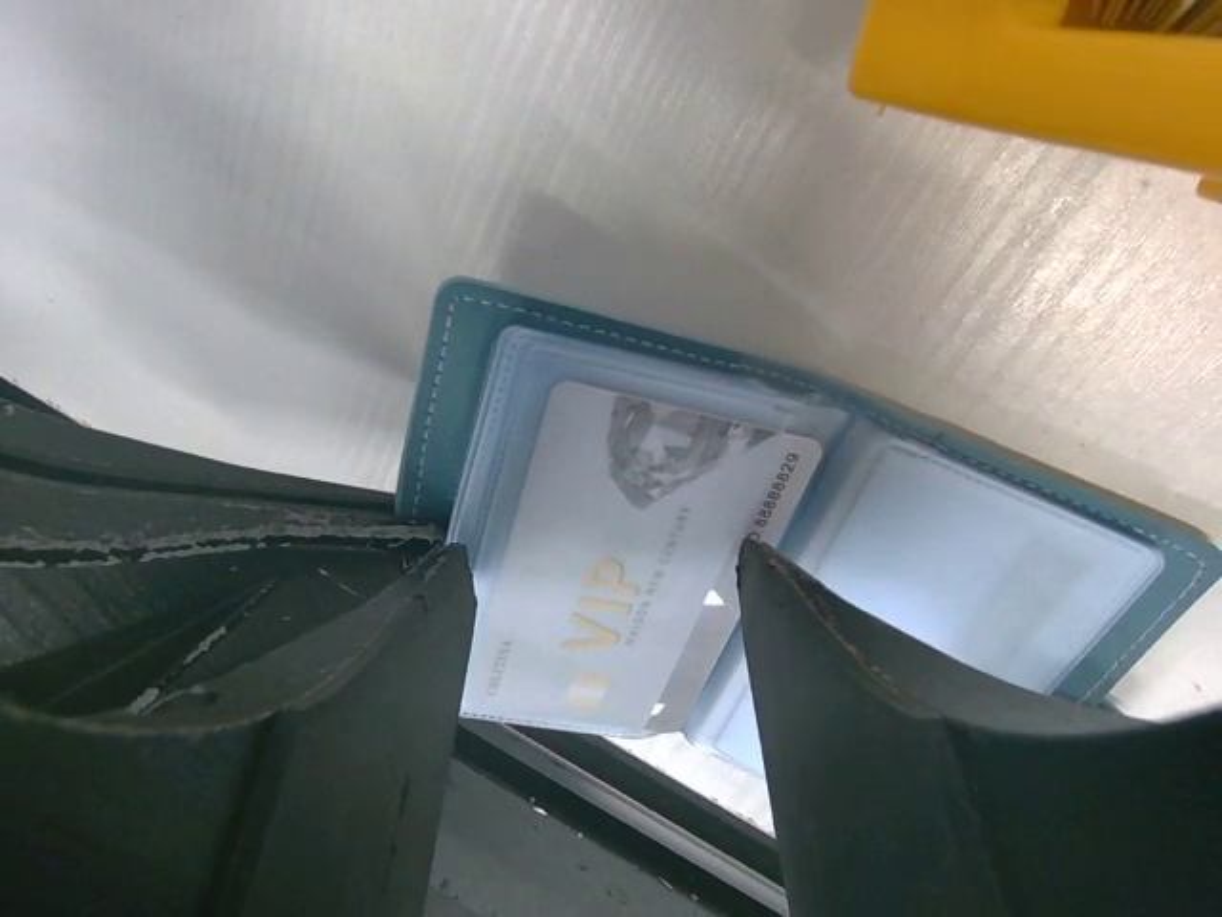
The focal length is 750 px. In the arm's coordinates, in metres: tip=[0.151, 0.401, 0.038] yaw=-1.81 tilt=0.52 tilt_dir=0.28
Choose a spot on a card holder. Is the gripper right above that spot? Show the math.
Card holder: at (1012, 564)
Spot straight below the gripper: (613, 543)
Gap right in the image: about 0.078 m
Gap up in the image: about 0.001 m
Image right, in the arm's axes = (cos(yaw), sin(yaw)) = (cos(-1.81), sin(-1.81)) = (-0.237, -0.972)
Image up, in the arm's axes = (-sin(yaw), cos(yaw)) = (0.972, -0.237)
Move = gap right * image right + gap up * image up = 0.078 * (-0.237, -0.972) + 0.001 * (0.972, -0.237) = (-0.018, -0.076) m
New position = tip + move = (0.151, 0.401) + (-0.018, -0.076) = (0.133, 0.325) m
Distance to move = sqrt((-0.018)^2 + (-0.076)^2) = 0.078 m
Lined up (within 0.02 m)? 0.078 >= 0.02, so no
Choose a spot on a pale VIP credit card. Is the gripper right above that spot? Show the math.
Pale VIP credit card: at (642, 491)
Spot straight below the gripper: (613, 543)
Gap right in the image: about 0.005 m
Gap up in the image: about 0.012 m
Image right, in the arm's axes = (cos(yaw), sin(yaw)) = (cos(-1.81), sin(-1.81)) = (-0.237, -0.972)
Image up, in the arm's axes = (-sin(yaw), cos(yaw)) = (0.972, -0.237)
Move = gap right * image right + gap up * image up = 0.005 * (-0.237, -0.972) + 0.012 * (0.972, -0.237) = (0.010, -0.008) m
New position = tip + move = (0.151, 0.401) + (0.010, -0.008) = (0.161, 0.393) m
Distance to move = sqrt(0.010^2 + (-0.008)^2) = 0.013 m
Lined up (within 0.02 m)? 0.013 < 0.02, so yes
